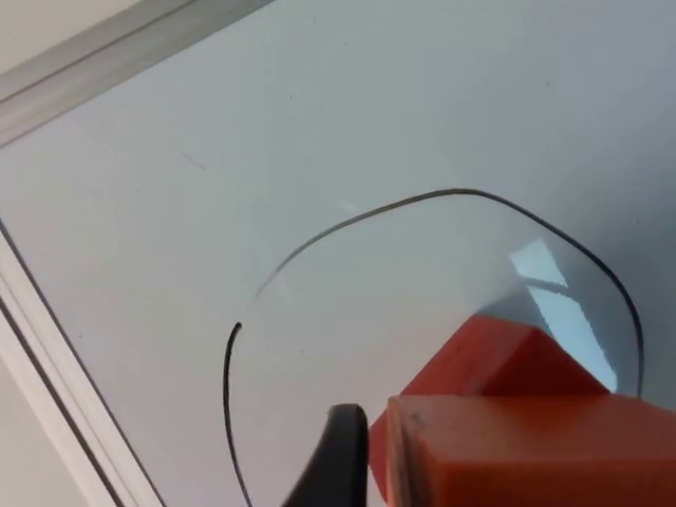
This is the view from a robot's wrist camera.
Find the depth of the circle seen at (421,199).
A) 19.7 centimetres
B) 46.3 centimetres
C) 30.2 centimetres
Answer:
A
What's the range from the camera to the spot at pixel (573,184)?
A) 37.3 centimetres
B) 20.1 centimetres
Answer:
B
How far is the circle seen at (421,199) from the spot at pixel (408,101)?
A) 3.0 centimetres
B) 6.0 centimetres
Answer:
A
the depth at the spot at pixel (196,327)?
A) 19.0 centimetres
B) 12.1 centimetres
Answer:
A
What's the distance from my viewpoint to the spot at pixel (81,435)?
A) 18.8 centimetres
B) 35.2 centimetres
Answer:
A
